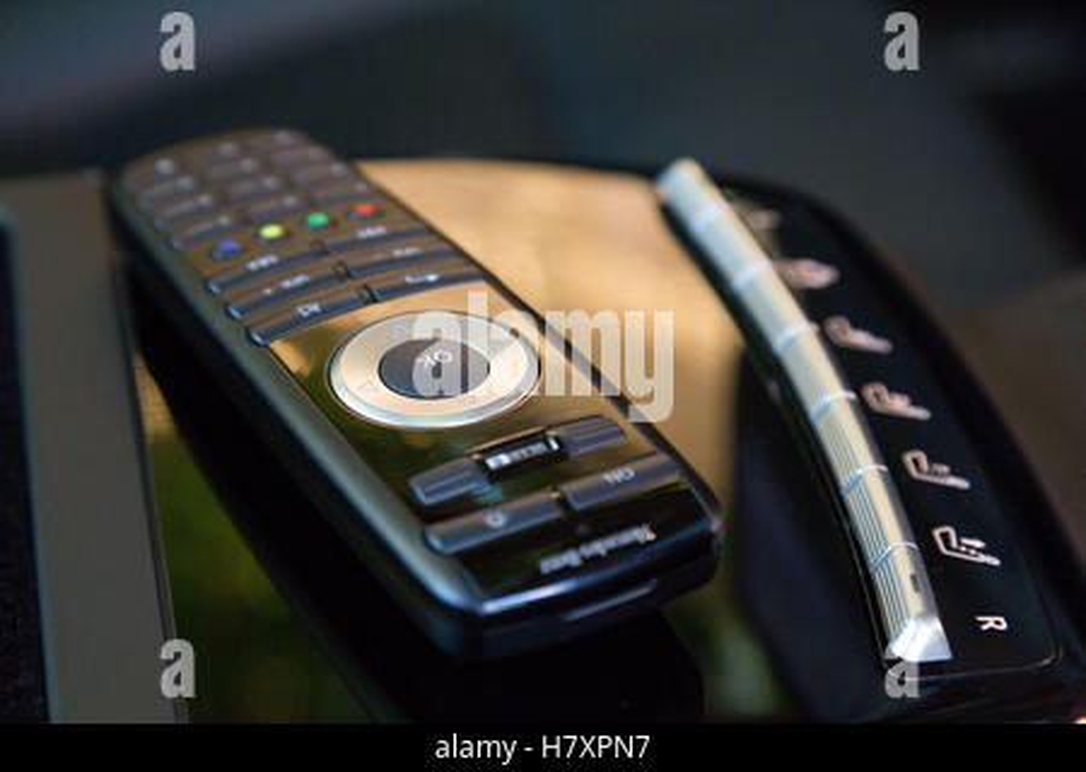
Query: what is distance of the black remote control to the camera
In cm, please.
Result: Around 34.2 centimetres.
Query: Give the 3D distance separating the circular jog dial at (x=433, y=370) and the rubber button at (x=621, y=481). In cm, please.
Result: Around 4.4 centimetres.
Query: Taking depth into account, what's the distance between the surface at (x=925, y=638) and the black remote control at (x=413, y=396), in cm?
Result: Around 9.7 centimetres.
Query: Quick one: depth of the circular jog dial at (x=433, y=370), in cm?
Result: Around 34.9 centimetres.
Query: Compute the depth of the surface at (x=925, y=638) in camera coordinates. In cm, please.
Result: Around 32.5 centimetres.
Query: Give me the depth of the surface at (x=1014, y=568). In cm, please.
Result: Around 34.5 centimetres.
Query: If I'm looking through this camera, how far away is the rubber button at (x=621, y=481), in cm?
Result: Around 32.6 centimetres.
